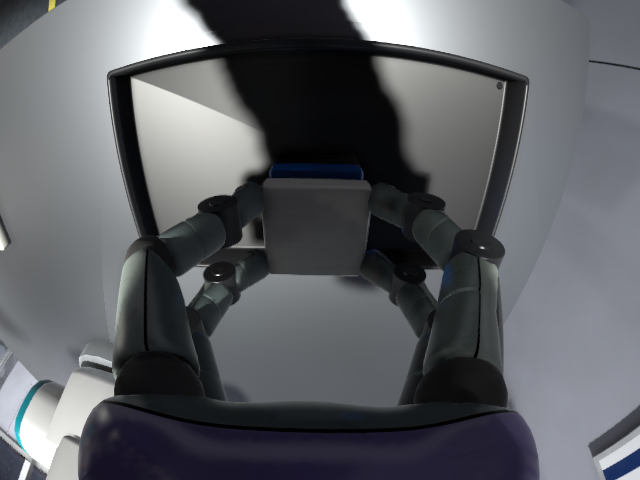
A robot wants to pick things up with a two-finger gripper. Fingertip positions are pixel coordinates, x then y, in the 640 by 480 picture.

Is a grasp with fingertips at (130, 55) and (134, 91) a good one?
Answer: No

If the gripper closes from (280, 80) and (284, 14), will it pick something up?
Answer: Yes

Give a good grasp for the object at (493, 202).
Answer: [[317, 25], [317, 67]]

